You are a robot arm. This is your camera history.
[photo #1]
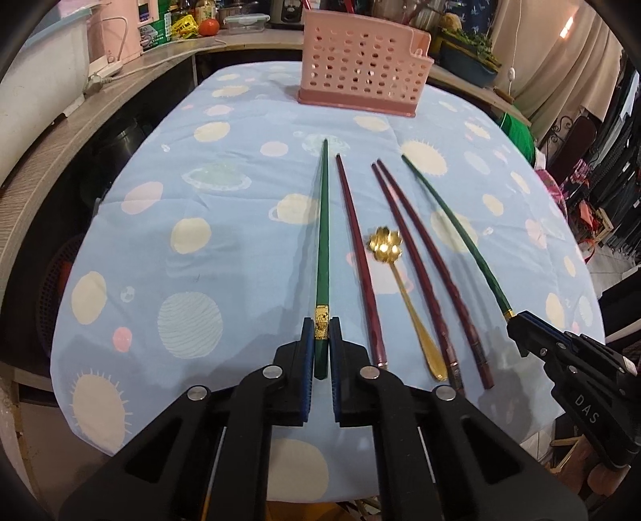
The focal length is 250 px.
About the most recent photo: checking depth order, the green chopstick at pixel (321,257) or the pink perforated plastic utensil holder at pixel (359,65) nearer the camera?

green chopstick

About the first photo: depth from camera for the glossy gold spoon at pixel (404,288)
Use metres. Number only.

0.171

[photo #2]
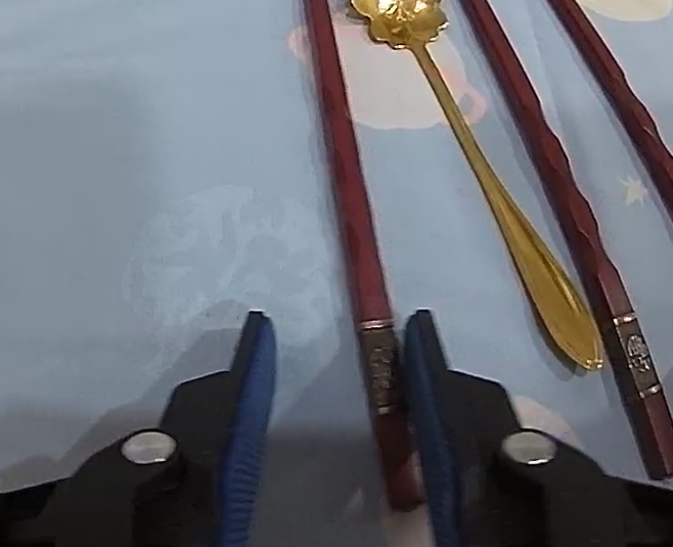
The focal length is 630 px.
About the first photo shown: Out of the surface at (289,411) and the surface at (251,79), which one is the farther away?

surface at (251,79)

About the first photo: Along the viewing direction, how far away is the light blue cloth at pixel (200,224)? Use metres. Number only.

0.178

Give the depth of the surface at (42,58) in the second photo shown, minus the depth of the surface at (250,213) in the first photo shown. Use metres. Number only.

-0.041

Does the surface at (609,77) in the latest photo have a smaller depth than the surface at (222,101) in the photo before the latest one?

yes

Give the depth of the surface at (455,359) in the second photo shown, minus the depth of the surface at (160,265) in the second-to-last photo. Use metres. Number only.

-0.022

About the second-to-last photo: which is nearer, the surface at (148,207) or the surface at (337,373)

surface at (337,373)

